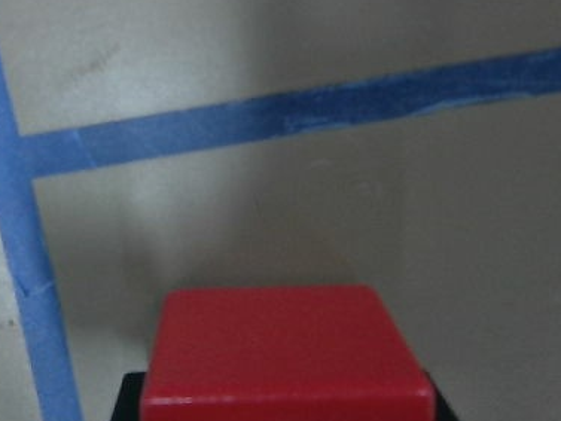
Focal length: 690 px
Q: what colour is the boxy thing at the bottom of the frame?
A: Red
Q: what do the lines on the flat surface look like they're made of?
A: They look like strips of adhesive tape.
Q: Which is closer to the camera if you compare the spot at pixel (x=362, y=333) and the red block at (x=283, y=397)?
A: the red block at (x=283, y=397)
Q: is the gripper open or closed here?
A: I can't tell, since no gripper fingers are clearly visible in this view.
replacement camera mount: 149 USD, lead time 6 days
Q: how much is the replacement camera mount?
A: 149 USD
